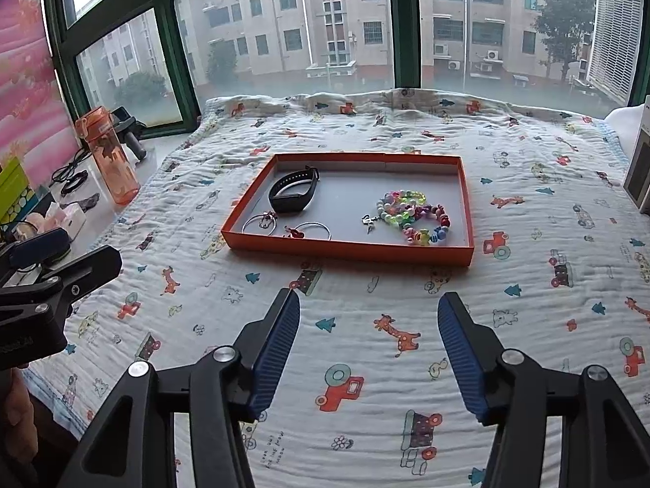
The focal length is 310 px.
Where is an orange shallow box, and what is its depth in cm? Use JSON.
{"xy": [353, 181], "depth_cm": 46.2}
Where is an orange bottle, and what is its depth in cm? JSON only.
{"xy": [126, 193], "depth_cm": 50.2}
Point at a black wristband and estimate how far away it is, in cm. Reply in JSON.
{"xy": [289, 204], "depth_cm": 40.9}
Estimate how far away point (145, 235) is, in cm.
40.4
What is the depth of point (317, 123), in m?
0.621
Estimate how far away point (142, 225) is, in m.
0.424
